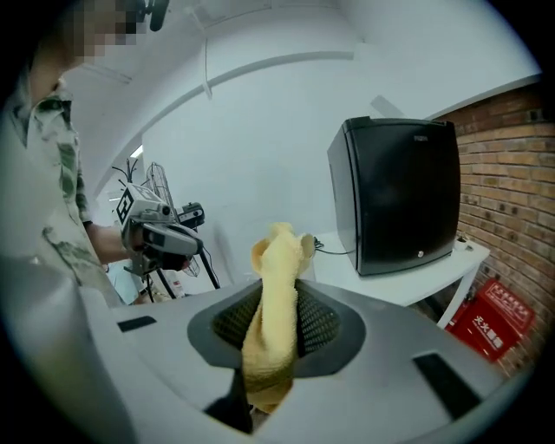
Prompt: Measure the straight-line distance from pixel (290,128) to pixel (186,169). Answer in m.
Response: That's roughly 0.943m.

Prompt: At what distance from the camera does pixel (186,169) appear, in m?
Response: Depth: 0.999m.

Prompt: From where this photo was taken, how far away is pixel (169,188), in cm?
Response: About 106.7cm.

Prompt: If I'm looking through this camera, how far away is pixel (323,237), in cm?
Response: The camera is 80.5cm from pixel (323,237).

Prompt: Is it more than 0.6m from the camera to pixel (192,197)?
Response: yes

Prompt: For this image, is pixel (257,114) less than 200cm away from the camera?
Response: yes

